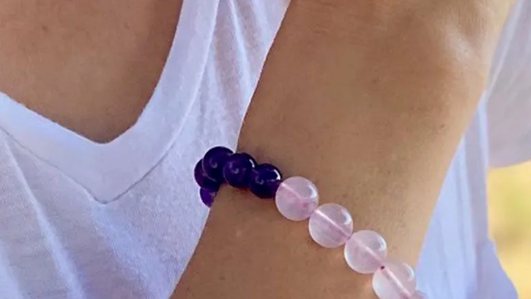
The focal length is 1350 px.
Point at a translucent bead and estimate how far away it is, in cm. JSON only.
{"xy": [296, 198], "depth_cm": 30.4}
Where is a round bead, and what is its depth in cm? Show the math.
Pixel: (331, 225)
Edges: (323, 247), (338, 204)
Apparent size = √((338 − 323)² + (247 − 204)²) = 46 px
Physical size ≈ 1.0 cm
Depth = focal length × physical size ÷ apparent size = 1350 × 1.0 ÷ 46 = 29.3 cm
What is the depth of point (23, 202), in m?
0.33
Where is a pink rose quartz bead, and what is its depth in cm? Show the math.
Pixel: (394, 282)
Edges: (372, 282), (415, 281)
Apparent size = √((415 − 372)² + (282 − 281)²) = 43 px
Physical size ≈ 1.0 cm
Depth = focal length × physical size ÷ apparent size = 1350 × 1.0 ÷ 43 = 31.4 cm
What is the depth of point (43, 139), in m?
0.33
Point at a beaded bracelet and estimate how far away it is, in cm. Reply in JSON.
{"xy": [331, 235], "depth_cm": 30.7}
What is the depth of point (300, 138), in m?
0.31
